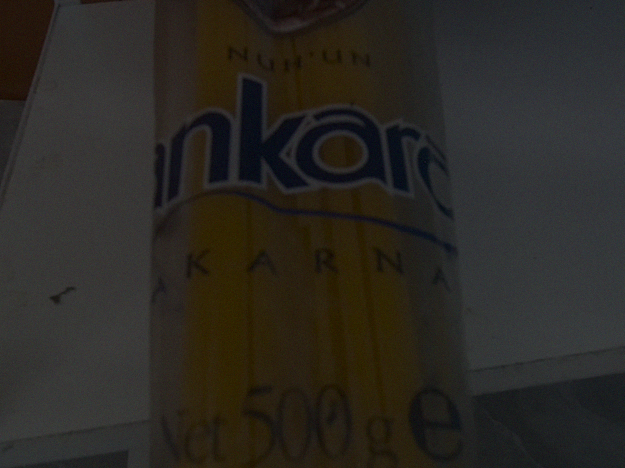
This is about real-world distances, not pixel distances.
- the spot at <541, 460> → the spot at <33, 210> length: 25.4 centimeters
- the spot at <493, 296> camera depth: 14.6 centimeters
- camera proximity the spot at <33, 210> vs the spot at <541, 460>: The spot at <33, 210>
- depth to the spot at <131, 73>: 22.1 centimeters
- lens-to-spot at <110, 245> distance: 16.3 centimeters
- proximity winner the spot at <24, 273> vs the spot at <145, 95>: The spot at <24, 273>
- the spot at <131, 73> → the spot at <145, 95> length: 1.6 centimeters
